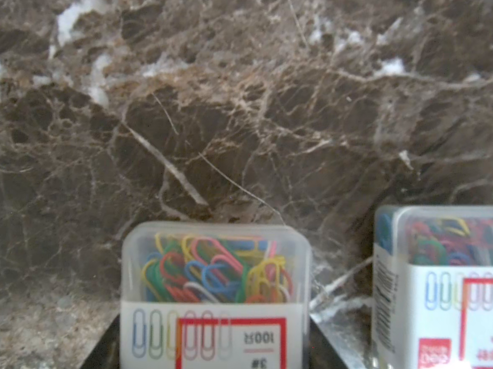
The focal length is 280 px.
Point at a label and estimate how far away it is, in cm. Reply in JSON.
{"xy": [210, 359], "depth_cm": 7.2}
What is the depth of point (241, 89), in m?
0.112
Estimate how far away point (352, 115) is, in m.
0.111
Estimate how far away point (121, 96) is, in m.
0.113
